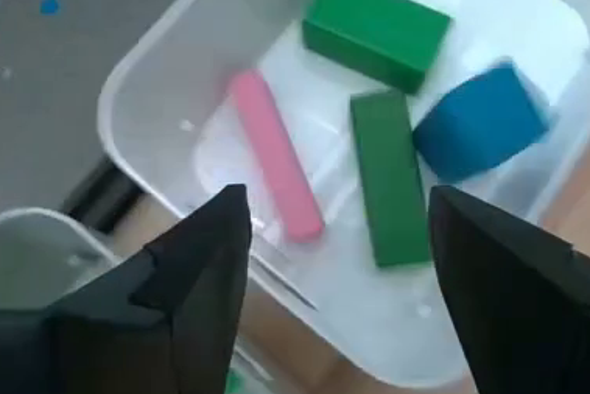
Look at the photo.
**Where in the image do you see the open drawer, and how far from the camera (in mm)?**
not found

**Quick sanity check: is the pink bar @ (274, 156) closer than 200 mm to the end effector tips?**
yep

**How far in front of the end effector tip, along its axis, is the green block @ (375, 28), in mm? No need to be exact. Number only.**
119

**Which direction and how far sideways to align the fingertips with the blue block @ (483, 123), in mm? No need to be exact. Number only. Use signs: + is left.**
-56

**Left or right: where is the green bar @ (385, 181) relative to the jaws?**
right

